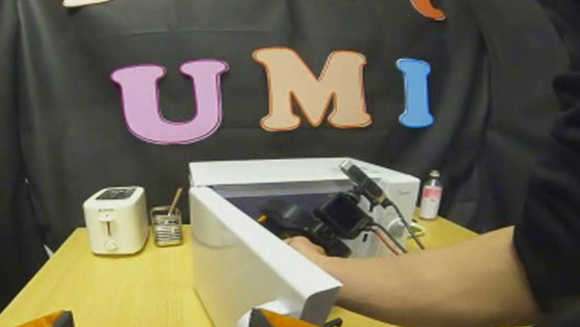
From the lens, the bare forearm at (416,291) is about 11.0 in away.
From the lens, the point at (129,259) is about 25.6 in away.
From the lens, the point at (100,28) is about 28.4 in away.
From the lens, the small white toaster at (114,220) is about 24.2 in away.
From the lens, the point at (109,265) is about 23.8 in away.
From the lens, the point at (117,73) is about 29.9 in away.
